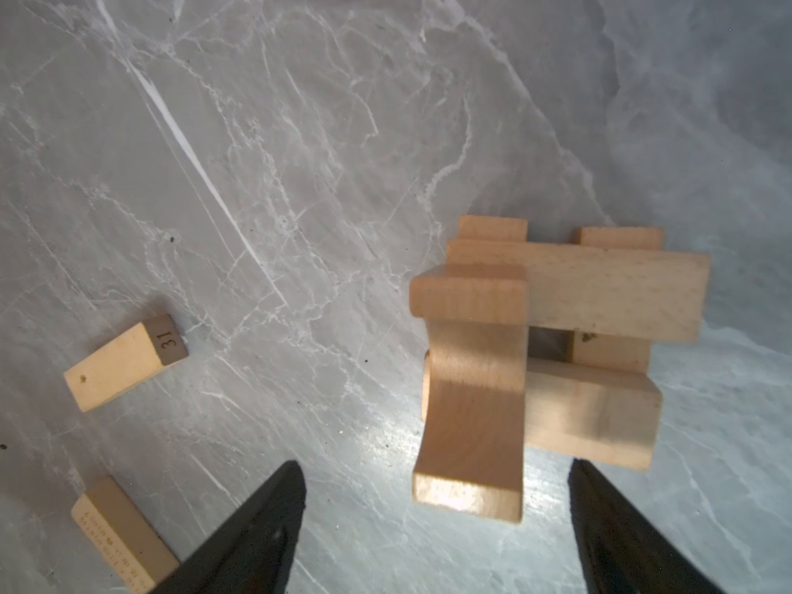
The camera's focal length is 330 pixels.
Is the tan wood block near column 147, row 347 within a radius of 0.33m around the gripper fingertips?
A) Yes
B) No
A) Yes
